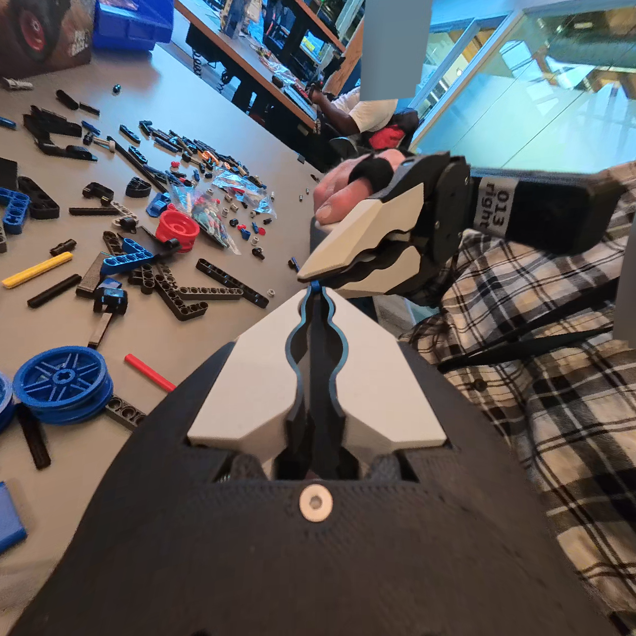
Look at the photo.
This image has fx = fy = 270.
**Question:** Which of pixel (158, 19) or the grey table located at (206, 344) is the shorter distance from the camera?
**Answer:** the grey table located at (206, 344)

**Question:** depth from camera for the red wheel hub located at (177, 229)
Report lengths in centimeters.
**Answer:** 23.1cm

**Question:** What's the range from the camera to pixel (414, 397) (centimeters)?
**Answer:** 7.4cm

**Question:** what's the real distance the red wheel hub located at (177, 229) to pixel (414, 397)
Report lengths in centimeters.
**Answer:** 23.8cm

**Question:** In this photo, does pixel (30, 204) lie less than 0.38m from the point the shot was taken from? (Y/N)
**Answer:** Y

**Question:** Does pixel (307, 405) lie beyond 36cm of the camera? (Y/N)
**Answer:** N

